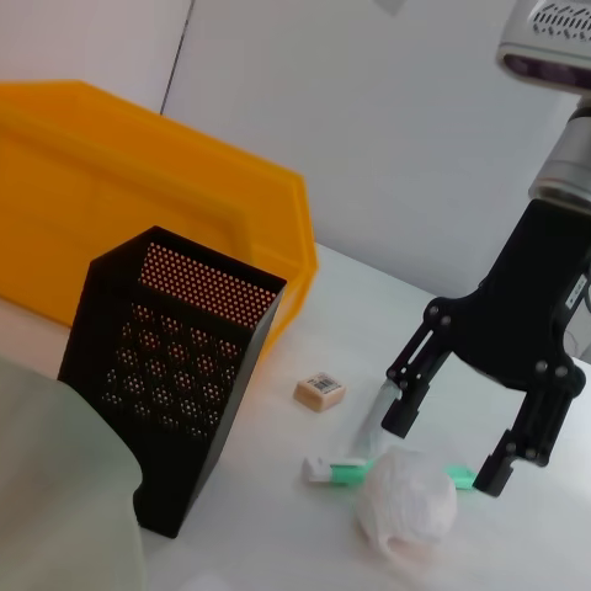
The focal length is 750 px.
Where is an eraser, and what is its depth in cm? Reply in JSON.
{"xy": [319, 393], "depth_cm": 48.9}
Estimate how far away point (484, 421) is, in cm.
57.2
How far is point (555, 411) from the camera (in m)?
0.362
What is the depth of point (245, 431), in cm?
44.1
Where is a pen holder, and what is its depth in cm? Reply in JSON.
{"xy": [174, 317], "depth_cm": 30.6}
